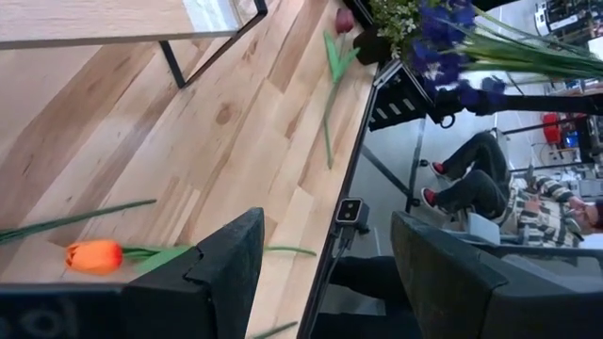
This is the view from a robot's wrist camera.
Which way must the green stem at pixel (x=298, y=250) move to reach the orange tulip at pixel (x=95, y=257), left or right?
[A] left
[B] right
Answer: [A] left
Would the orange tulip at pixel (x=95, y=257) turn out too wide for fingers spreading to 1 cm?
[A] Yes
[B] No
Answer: [A] Yes
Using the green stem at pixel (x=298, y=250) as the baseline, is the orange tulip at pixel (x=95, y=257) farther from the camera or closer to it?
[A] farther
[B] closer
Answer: [B] closer
